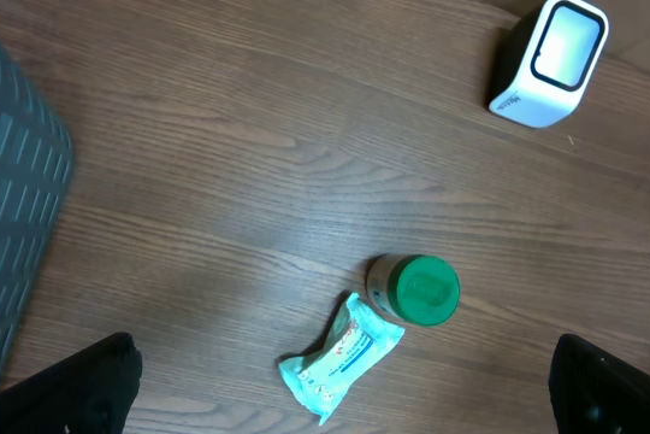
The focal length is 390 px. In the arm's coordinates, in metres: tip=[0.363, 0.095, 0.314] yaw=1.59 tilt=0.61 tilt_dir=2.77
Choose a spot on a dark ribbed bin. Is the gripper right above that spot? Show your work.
Dark ribbed bin: at (9, 164)
Spot straight below the gripper: (249, 280)
Error right in the image ≈ -0.163 m
Error up in the image ≈ 0.083 m
Image right, in the arm's axes = (cos(yaw), sin(yaw)) = (cos(1.59), sin(1.59)) = (-0.019, 1.000)
Image up, in the arm's axes = (-sin(yaw), cos(yaw)) = (-1.000, -0.019)
Move = error right × image right + error up × image up = -0.163 × (-0.019, 1.000) + 0.083 × (-1.000, -0.019) = (-0.080, -0.165) m
Goal = tip + move = (0.363, 0.095) + (-0.080, -0.165) = (0.283, -0.070) m
Distance to move = √((-0.080)² + (-0.165)²) = 0.183 m
Lined up (within 0.02 m)? 0.183 ≥ 0.02, so no
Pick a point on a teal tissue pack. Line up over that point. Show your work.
Teal tissue pack: at (319, 374)
Spot straight below the gripper: (249, 280)
Error right in the image ≈ 0.067 m
Error up in the image ≈ -0.089 m
Image right, in the arm's axes = (cos(yaw), sin(yaw)) = (cos(1.59), sin(1.59)) = (-0.019, 1.000)
Image up, in the arm's axes = (-sin(yaw), cos(yaw)) = (-1.000, -0.019)
Move = error right × image right + error up × image up = 0.067 × (-0.019, 1.000) + (-0.089) × (-1.000, -0.019) = (0.088, 0.069) m
Goal = tip + move = (0.363, 0.095) + (0.088, 0.069) = (0.451, 0.164) m
Distance to move = √(0.088² + 0.069²) = 0.112 m
Lined up to begin with (within 0.02 m)? 0.112 ≥ 0.02, so no
